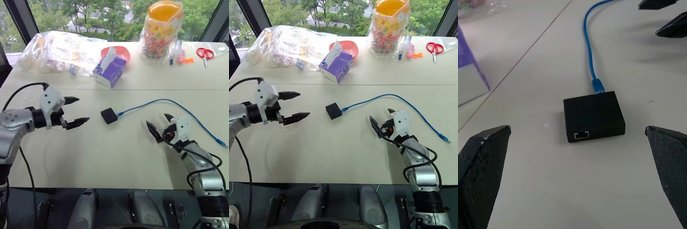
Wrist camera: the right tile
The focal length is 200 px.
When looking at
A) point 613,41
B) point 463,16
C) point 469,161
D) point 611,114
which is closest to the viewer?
point 469,161

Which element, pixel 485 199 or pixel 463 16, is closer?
pixel 485 199

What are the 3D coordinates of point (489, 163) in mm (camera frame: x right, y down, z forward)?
(-31, 19, 72)

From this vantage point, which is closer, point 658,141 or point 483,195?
point 483,195

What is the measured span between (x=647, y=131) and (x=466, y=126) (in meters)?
0.20

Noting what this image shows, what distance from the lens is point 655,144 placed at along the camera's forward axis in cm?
9.4

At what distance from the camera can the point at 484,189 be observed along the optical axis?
66mm

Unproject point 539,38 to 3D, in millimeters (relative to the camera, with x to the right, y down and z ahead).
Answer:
(-54, -123, 316)

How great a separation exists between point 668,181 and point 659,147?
1.5 cm

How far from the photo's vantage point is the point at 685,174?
7.2 cm

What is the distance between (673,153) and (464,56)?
0.22 m

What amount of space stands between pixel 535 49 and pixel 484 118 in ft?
0.45

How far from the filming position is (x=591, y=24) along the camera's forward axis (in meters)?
0.32

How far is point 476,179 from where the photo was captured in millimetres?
62

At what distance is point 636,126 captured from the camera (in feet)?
0.62

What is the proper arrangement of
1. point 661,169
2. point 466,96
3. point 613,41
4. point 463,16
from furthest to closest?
point 463,16, point 613,41, point 466,96, point 661,169

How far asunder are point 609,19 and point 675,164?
29.4 centimetres

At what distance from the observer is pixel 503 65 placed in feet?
0.92

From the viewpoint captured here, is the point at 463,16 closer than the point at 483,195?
No

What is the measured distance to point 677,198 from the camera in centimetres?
7.7

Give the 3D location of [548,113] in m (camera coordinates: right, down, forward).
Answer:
(-0.027, -0.001, 0.214)

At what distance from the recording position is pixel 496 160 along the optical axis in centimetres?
7.8
